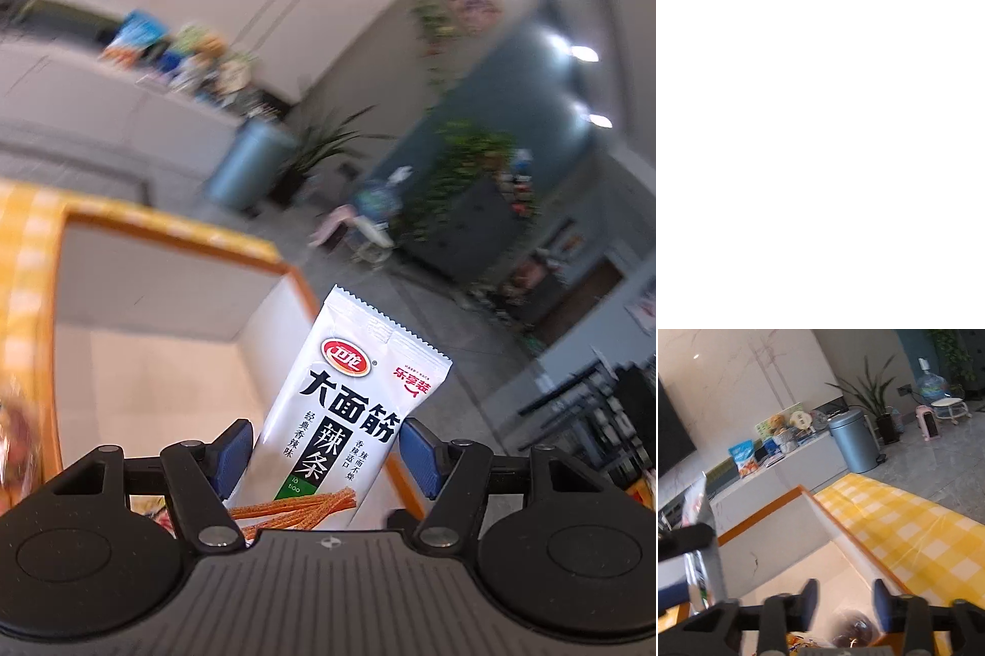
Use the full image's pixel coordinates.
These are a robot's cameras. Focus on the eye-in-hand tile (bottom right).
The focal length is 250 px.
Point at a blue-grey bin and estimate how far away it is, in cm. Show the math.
Location: (855, 441)
Opposite edges: (839, 450), (871, 434)
Size in the image = sqrt((871 - 839)^2 + (450 - 434)^2) = 36 px
Physical size: about 22.5 cm
Depth = focal length * physical size / size in the image = 250 * 22.5 / 36 = 156.2 cm
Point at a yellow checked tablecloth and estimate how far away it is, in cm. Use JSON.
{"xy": [967, 551], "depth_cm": 27.8}
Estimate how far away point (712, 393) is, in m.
1.371
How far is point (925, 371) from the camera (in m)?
1.800
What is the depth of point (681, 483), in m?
1.509
